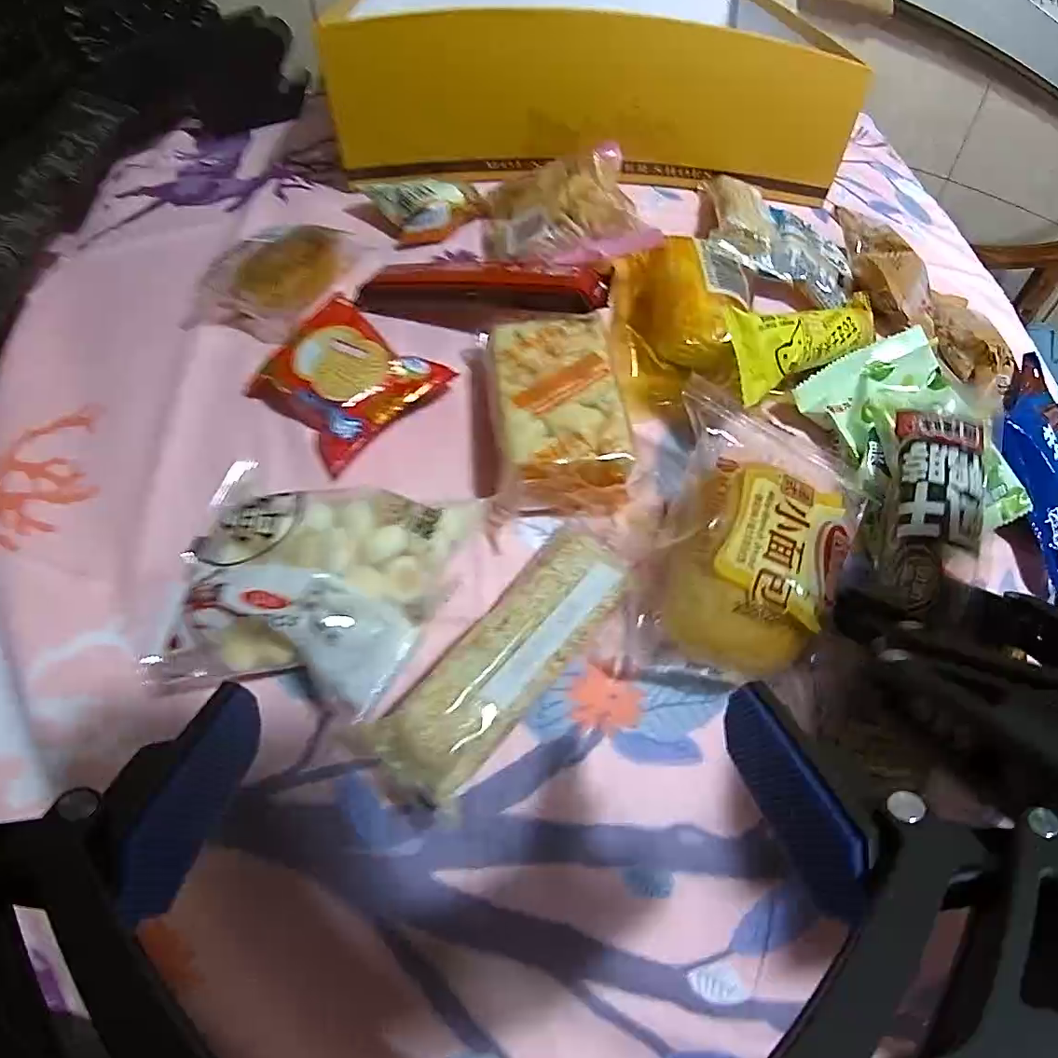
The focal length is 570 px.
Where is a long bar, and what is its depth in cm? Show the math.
Location: (501, 666)
Endpoints: (469, 627), (538, 694)
Apparent size = sqrt((538 - 469)**2 + (694 - 627)**2) = 96 px
True size ~ 2.9 cm
Depth = focal length * true size / apparent size = 570 * 2.9 / 96 = 17.2 cm
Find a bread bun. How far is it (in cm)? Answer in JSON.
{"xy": [752, 572], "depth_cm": 15.7}
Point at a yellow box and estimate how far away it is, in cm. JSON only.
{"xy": [583, 116], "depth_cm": 26.6}
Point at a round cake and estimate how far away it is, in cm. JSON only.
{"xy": [286, 268], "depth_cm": 25.3}
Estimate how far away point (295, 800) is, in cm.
17.2
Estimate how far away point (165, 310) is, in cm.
28.1
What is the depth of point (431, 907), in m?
0.155
